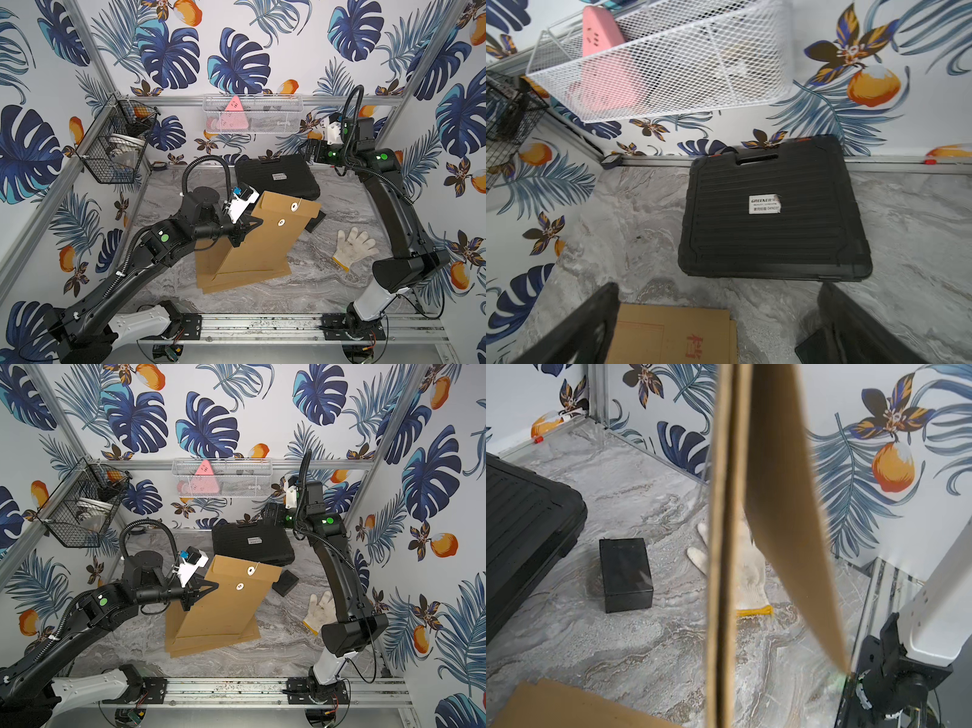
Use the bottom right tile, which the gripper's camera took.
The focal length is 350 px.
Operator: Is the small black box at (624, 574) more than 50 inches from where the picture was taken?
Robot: nope
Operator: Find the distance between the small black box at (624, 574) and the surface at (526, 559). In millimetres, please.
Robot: 128
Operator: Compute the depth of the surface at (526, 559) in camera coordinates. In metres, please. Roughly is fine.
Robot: 0.44
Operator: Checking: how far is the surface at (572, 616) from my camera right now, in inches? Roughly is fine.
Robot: 19
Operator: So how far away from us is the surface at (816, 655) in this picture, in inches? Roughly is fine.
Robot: 22
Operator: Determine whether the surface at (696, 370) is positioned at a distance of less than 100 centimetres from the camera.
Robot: yep
